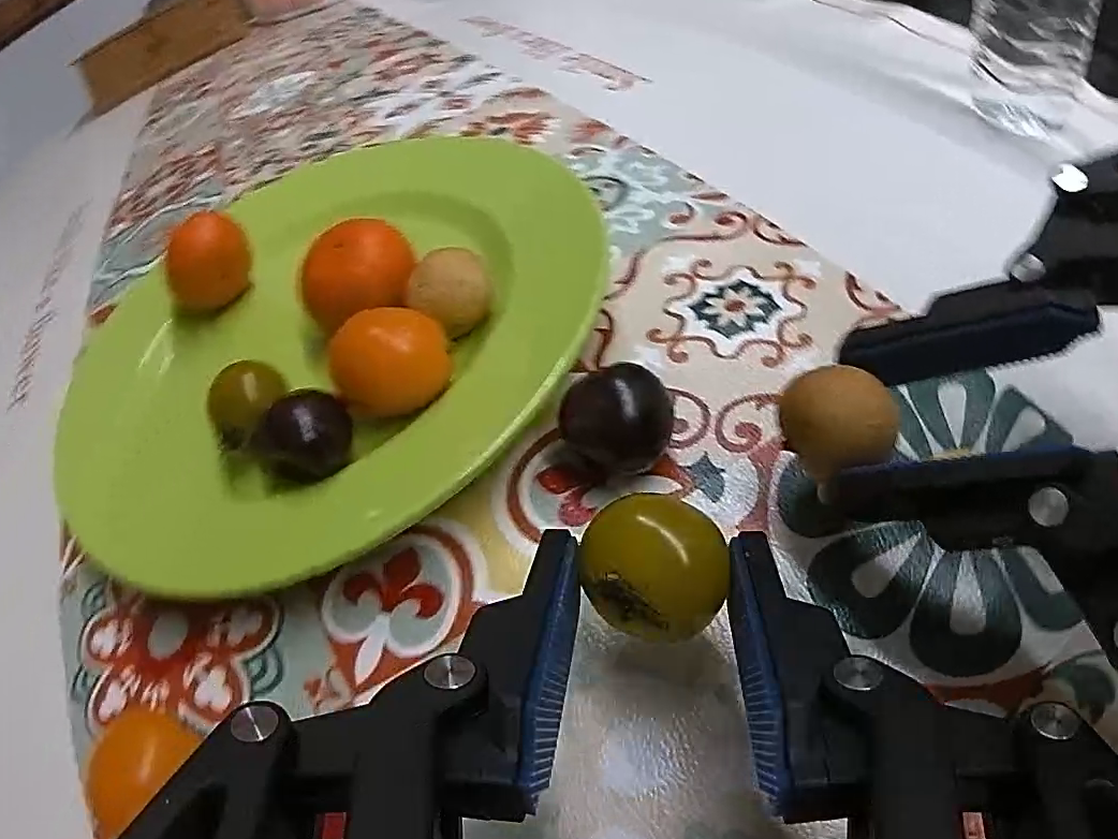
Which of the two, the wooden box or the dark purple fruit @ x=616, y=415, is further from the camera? the wooden box
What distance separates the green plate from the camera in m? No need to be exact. 0.16 metres
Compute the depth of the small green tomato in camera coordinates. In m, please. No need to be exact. 0.17 metres
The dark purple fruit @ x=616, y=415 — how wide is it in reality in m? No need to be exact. 0.03 metres
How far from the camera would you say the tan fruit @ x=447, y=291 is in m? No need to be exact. 0.19 metres
